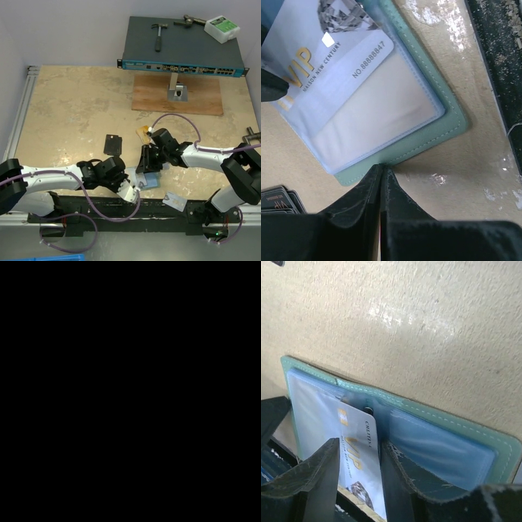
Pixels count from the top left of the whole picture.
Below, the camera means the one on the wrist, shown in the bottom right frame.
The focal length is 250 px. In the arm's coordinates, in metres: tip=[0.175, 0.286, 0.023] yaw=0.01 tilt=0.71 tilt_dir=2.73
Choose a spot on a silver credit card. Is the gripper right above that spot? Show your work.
Silver credit card: pixel (358, 444)
Going straight down, the gripper lands at: (366, 439)
Gap right in the picture: about -0.007 m
Gap up in the picture: about -0.009 m
Picture right, in the arm's axes = (cos(yaw), sin(yaw)) = (cos(0.01), sin(0.01)) = (1.000, 0.010)
Picture up, in the arm's axes = (-sin(yaw), cos(yaw)) = (-0.010, 1.000)
Move = gap right * picture right + gap up * picture up = -0.007 * (1.000, 0.010) + (-0.009) * (-0.010, 1.000) = (-0.007, -0.009) m
Goal = tip + move = (0.175, 0.286) + (-0.007, -0.009) = (0.168, 0.277) m
Distance to move = sqrt((-0.007)^2 + (-0.009)^2) = 0.011 m
Lined up (within 0.02 m)? 0.011 < 0.02, so yes
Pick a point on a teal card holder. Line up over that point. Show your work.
Teal card holder: pixel (458, 433)
Going straight down, the gripper lands at: (366, 439)
Gap right in the picture: about 0.049 m
Gap up in the picture: about 0.024 m
Picture right, in the arm's axes = (cos(yaw), sin(yaw)) = (cos(0.01), sin(0.01)) = (1.000, 0.010)
Picture up, in the arm's axes = (-sin(yaw), cos(yaw)) = (-0.010, 1.000)
Move = gap right * picture right + gap up * picture up = 0.049 * (1.000, 0.010) + 0.024 * (-0.010, 1.000) = (0.049, 0.024) m
Goal = tip + move = (0.175, 0.286) + (0.049, 0.024) = (0.224, 0.310) m
Distance to move = sqrt(0.049^2 + 0.024^2) = 0.055 m
Lined up already (within 0.02 m)? 0.055 >= 0.02, so no
